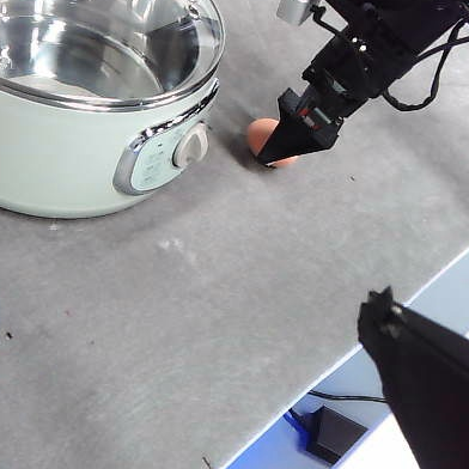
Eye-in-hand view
Left of the end effector or right of it, where's the pot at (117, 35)?
Left
what sideways move puts the gripper in line with the egg? Roughly is fine.
Right by 8 cm
Up or down from the gripper's aim in the wrist cam: how far to the pot? Roughly is fine.
Up by 4 cm
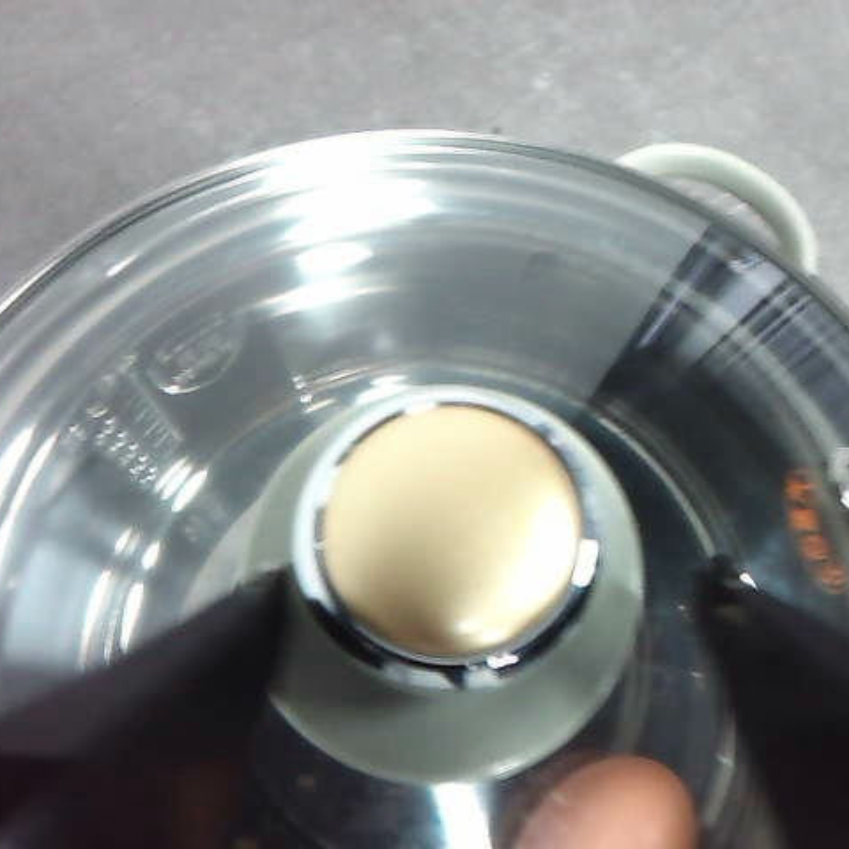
Left of the end effector or right of it, where's the brown egg at (621, 800)?
Right
Up or down from the gripper's aim in the wrist cam: how far to the brown egg at (621, 800)? Roughly is fine.
Down by 9 cm
